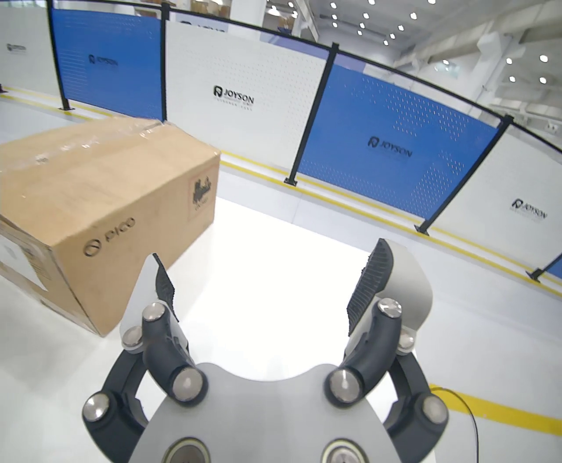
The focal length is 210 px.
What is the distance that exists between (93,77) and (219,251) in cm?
291.0

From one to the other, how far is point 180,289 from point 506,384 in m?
1.69

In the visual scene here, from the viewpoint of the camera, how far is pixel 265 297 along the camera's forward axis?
38.2 cm

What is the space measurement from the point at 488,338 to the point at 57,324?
199.3 cm

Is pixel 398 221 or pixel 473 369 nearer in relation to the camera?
pixel 473 369

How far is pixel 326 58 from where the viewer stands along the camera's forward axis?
167.4 centimetres

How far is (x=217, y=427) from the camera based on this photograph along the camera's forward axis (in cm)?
5.0

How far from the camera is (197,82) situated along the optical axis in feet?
6.47

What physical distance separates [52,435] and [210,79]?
2456mm

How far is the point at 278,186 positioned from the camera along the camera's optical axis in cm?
211.9

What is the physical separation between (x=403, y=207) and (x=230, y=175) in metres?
1.79

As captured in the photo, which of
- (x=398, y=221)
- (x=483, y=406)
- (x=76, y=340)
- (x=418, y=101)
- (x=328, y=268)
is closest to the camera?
(x=76, y=340)

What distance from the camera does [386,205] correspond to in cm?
227.4

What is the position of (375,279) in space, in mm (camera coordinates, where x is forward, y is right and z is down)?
(91, 43, 19)

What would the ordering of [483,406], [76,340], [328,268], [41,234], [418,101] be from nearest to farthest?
[41,234]
[76,340]
[328,268]
[483,406]
[418,101]

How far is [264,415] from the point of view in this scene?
5.2 centimetres

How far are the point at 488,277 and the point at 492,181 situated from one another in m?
0.88

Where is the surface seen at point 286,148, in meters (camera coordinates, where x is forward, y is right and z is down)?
(2.183, 0.110, -0.886)

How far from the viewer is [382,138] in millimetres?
1880

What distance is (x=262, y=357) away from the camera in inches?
11.97

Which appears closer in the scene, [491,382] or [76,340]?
[76,340]

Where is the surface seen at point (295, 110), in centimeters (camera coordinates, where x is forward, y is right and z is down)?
(195.5, 18.4, -116.8)

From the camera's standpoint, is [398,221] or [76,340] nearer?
[76,340]
